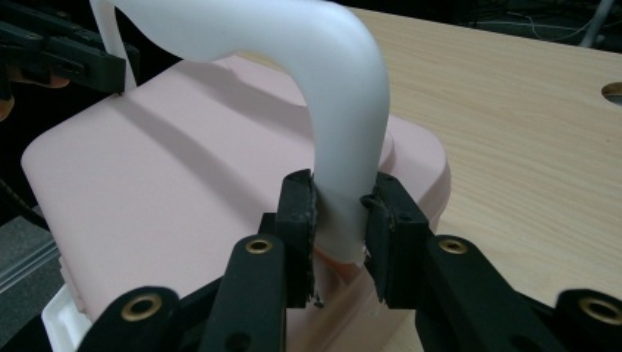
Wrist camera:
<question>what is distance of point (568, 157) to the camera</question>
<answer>Close to 30.2 centimetres.</answer>
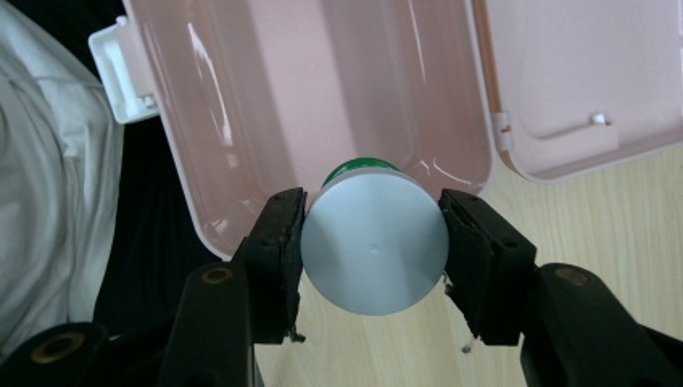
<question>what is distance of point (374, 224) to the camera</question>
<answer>Close to 7.7 centimetres.</answer>
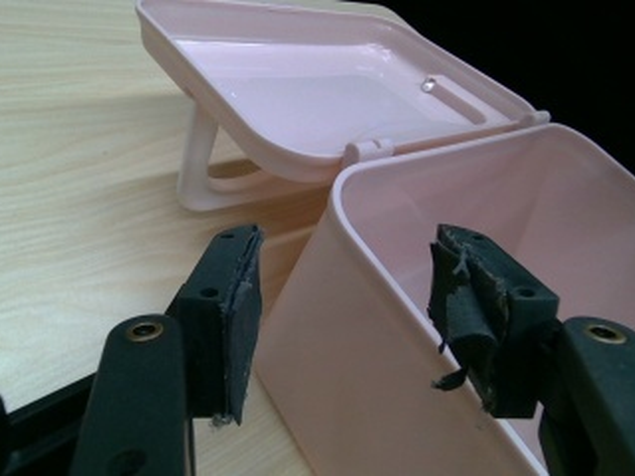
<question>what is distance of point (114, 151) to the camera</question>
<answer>Close to 28.8 centimetres.</answer>
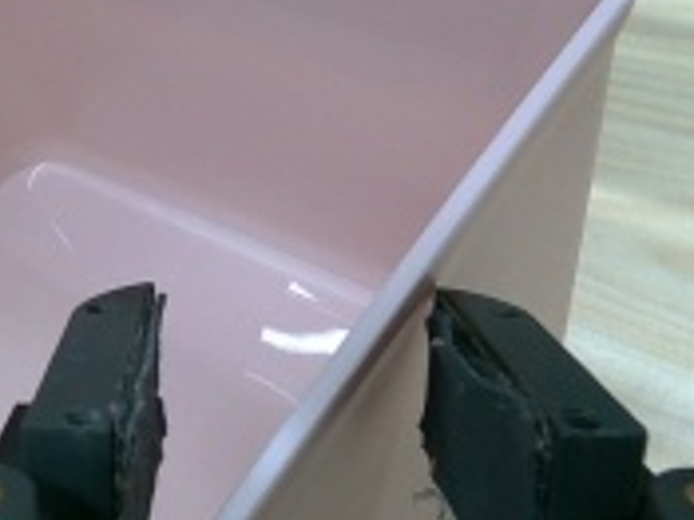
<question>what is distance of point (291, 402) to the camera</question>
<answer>Close to 23.5 centimetres.</answer>
